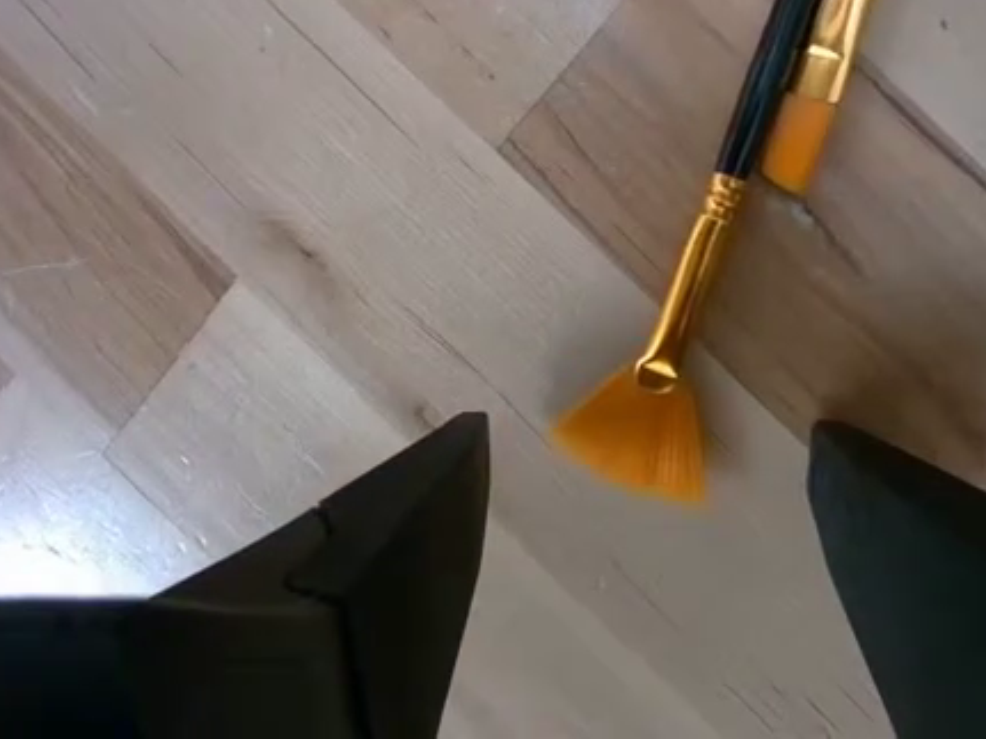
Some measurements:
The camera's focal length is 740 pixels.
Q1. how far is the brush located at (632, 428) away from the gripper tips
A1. 0.7 cm in a straight line.

